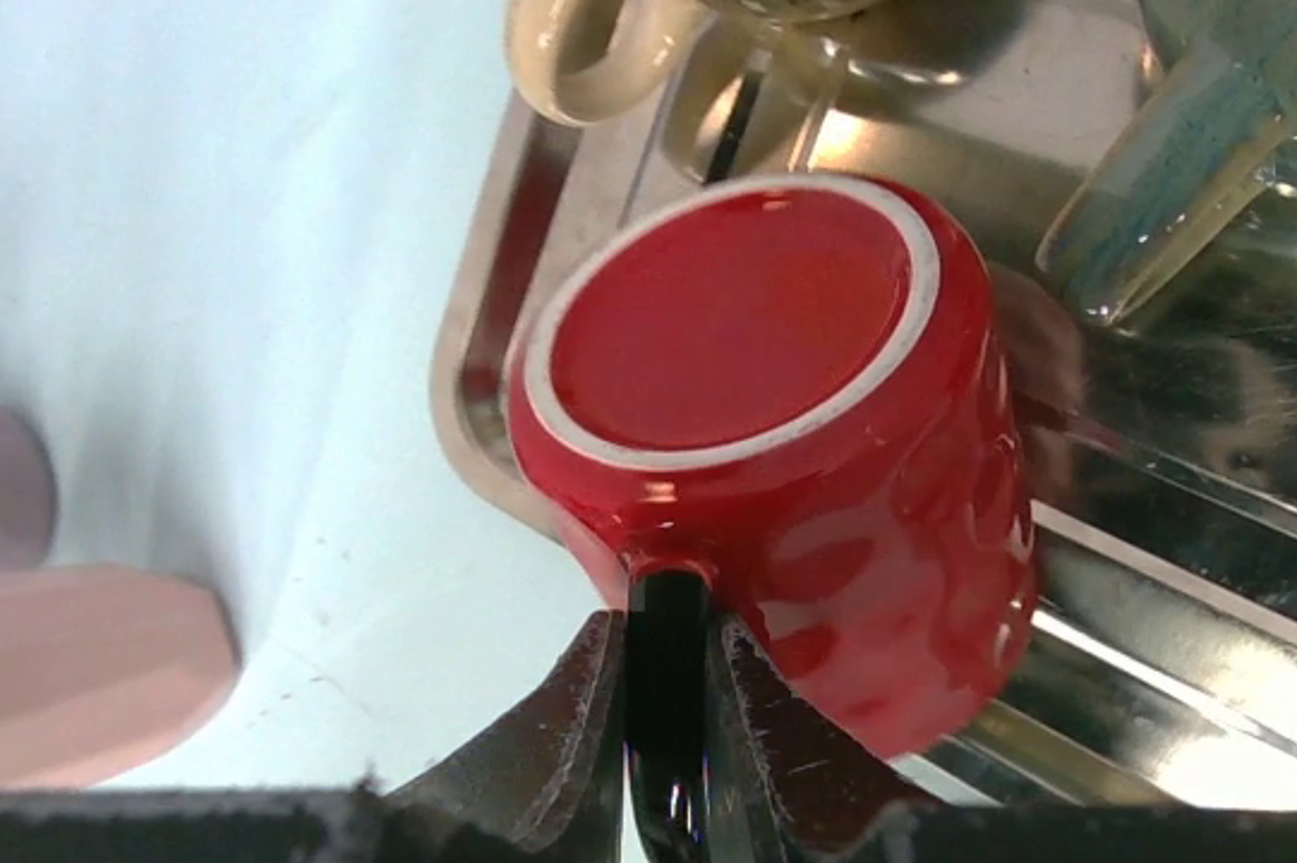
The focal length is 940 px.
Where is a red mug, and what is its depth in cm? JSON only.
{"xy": [763, 399], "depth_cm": 13.4}
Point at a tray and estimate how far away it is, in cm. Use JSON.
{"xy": [1231, 650], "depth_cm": 20.3}
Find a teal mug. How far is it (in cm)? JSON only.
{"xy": [1291, 44], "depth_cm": 12.6}
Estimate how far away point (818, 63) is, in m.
0.230
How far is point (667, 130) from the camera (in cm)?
25.0
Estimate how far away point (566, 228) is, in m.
0.268
